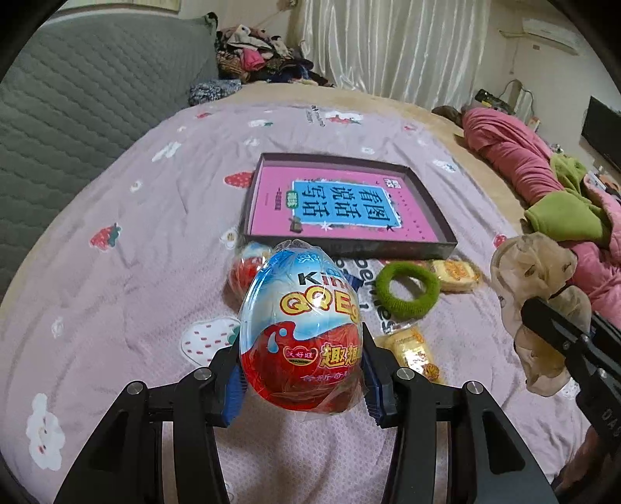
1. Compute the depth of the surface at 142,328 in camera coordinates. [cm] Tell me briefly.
The z-distance from the camera to the surface at 142,328 is 20.3 cm.
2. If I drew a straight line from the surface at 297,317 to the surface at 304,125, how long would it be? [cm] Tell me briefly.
The Euclidean distance from the surface at 297,317 to the surface at 304,125 measures 65.9 cm.
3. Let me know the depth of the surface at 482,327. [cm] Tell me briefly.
The surface at 482,327 has a depth from the camera of 23.8 cm.
